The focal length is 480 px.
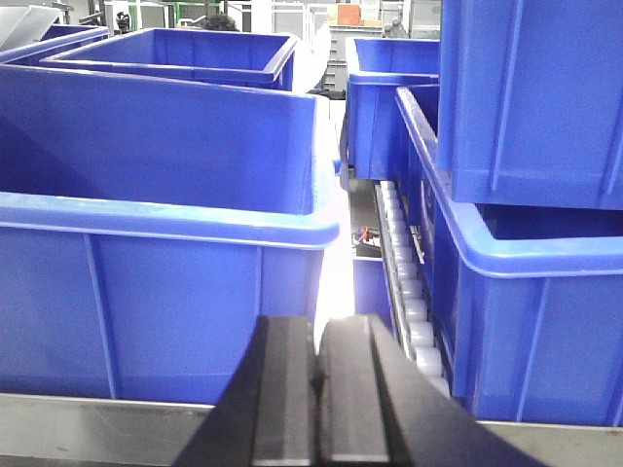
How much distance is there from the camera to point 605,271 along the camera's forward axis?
28.0cm

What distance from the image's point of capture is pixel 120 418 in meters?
0.352

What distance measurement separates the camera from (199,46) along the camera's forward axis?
986mm

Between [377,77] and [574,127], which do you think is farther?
[377,77]

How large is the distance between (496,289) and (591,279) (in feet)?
0.179

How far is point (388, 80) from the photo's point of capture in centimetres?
71.9

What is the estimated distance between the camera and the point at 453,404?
0.081 m

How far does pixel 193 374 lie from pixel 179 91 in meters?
0.339

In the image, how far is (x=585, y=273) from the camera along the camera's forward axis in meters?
0.283

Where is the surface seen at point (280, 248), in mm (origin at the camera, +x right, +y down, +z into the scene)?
(-19, 19, 297)

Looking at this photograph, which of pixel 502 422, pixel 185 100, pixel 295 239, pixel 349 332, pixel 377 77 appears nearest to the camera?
pixel 349 332

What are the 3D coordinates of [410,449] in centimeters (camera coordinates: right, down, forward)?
(1.4, 3.3, 6.9)

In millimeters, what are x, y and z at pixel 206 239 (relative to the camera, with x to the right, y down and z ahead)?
(-62, 13, 287)

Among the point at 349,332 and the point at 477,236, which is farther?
the point at 477,236

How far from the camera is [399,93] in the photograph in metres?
0.655

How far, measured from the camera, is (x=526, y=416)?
353 millimetres

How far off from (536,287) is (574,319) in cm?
5.2

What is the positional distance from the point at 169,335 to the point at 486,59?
0.915ft

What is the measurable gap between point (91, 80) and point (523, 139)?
0.476 m

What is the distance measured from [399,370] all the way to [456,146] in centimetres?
26.1

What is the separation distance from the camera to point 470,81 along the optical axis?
31.1 centimetres

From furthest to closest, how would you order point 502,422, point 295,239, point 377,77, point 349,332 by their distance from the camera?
point 377,77, point 502,422, point 295,239, point 349,332
